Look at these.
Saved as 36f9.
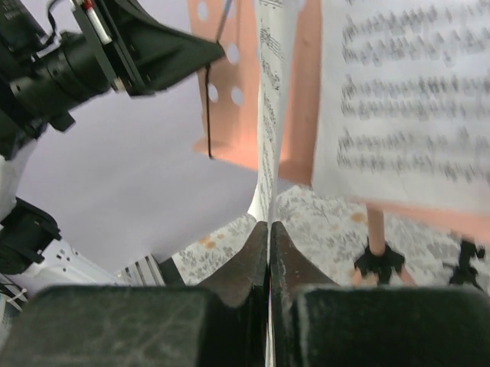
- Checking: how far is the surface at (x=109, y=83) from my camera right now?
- Looks like 13.5 inches.
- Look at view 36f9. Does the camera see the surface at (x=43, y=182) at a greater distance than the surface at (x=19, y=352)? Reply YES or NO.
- YES
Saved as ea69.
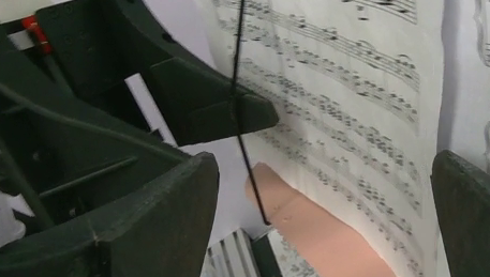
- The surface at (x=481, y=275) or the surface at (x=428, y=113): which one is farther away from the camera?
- The surface at (x=428, y=113) sits farther back.
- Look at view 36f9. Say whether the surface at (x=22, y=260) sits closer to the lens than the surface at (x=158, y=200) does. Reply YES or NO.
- YES
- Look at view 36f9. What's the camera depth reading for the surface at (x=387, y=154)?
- 9.4 inches from the camera.
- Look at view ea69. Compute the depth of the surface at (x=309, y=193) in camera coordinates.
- Depth: 11.5 inches.
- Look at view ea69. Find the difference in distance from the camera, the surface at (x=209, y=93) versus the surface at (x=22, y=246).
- My estimate is 6.9 inches.
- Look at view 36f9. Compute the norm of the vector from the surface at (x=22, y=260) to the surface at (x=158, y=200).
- Somewhere around 15.7 inches.
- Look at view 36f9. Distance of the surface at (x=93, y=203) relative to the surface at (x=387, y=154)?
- About 29.6 inches.
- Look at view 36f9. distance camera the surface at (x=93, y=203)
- Maybe 32.4 inches.
